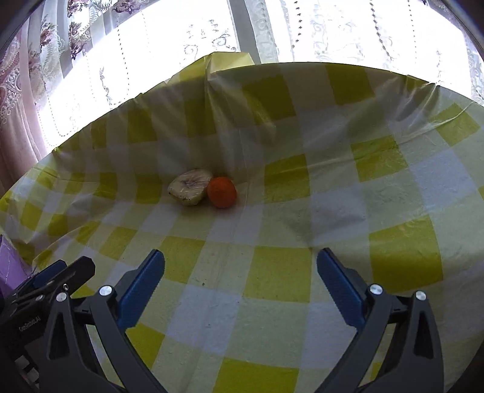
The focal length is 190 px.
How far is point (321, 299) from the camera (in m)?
0.13
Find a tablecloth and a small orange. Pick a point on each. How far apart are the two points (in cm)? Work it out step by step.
Tablecloth: at (272, 287), depth ≈ 14.6 cm
Small orange: at (222, 192), depth ≈ 22.2 cm
Gap across the image ≈ 9.7 cm
Depth gap = 22.2 - 14.6 = 7.6 cm
Distance = sqrt(gap across the image^2 + depth gap^2) = sqrt(9.7^2 + 7.6^2) = 12.3 cm
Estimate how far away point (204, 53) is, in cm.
29.3
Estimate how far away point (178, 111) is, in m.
0.24
